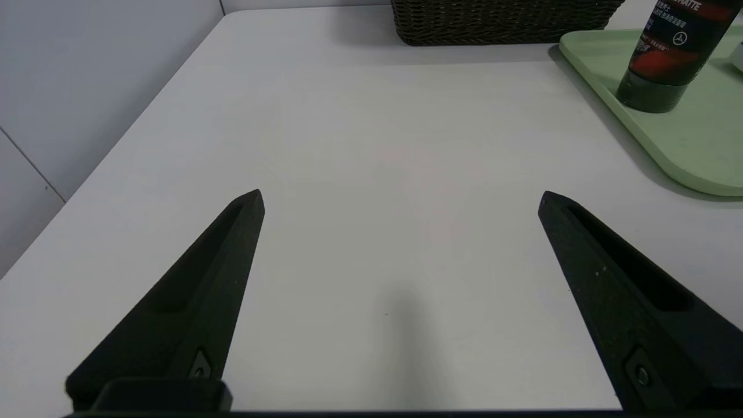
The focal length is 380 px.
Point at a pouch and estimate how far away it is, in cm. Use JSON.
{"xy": [667, 55], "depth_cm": 28.7}
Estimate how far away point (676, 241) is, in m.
0.222
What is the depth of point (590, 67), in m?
0.381
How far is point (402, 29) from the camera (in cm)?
43.2
